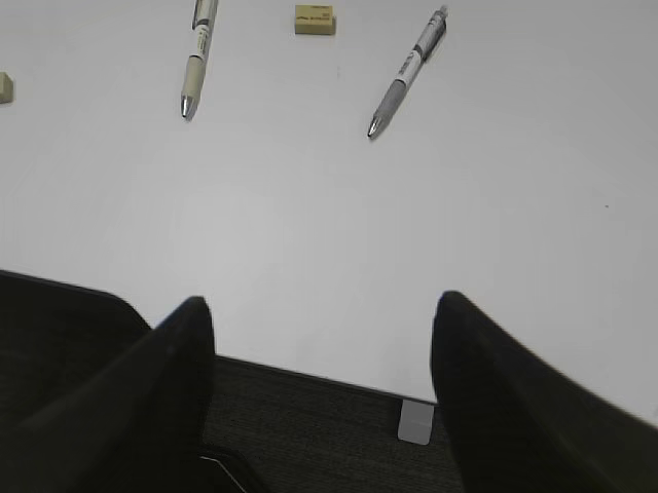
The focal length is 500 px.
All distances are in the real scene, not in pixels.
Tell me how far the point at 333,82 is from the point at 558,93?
0.582 ft

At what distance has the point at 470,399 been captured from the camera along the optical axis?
0.318 feet

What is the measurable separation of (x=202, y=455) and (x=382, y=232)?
0.69m

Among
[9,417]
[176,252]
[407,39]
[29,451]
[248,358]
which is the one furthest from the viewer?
[9,417]

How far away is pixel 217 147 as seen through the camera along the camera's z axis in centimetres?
37.4

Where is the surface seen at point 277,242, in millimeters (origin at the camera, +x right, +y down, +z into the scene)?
(-37, 10, 345)

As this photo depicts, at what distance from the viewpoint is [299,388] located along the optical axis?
0.97 metres

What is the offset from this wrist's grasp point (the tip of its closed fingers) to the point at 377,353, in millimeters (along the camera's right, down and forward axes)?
(30, 54, 196)

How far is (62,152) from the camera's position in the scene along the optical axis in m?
0.37

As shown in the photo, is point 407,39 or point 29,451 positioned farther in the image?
point 407,39

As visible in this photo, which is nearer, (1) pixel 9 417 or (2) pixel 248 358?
(2) pixel 248 358

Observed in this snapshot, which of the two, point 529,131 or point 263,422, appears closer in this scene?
point 529,131

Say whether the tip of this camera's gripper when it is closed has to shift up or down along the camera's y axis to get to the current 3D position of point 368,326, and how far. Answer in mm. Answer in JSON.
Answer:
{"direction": "down", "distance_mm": 38}

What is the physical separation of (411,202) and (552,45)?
192 millimetres

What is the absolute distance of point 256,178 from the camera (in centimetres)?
36.5

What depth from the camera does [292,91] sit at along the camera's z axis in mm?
396

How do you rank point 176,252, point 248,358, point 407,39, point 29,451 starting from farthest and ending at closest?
point 407,39, point 176,252, point 248,358, point 29,451

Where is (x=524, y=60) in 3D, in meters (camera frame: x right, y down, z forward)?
(0.158, -0.137, 0.414)

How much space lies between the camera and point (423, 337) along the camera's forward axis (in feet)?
1.05

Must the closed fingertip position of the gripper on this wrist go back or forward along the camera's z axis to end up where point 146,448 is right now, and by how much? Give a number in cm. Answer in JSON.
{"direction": "back", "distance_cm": 4.2}

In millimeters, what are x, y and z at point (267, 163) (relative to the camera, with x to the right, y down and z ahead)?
(-46, -47, 370)

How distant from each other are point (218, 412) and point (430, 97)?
2.532ft

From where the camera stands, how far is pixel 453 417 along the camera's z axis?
10.7cm

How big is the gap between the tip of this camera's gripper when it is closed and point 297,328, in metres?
0.21

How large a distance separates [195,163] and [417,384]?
21.6 centimetres

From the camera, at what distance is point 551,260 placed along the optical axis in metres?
0.34

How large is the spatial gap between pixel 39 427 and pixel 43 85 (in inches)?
15.57
